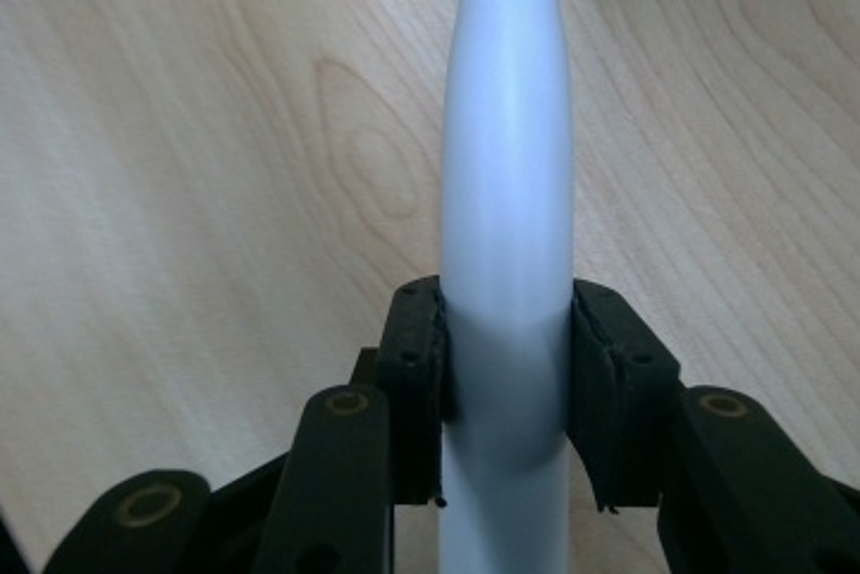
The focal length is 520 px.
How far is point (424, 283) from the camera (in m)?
0.10
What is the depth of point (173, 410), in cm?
13.1
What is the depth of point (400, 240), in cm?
12.8
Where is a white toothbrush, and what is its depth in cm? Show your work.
Pixel: (505, 240)
Opposite edges: (443, 287), (569, 287)
Span in pixels = 569 - 443 = 126 px
Physical span ~ 2.2 cm
Distance from the camera = focal length * physical span / span in pixels = 520 * 2.2 / 126 = 9.1 cm
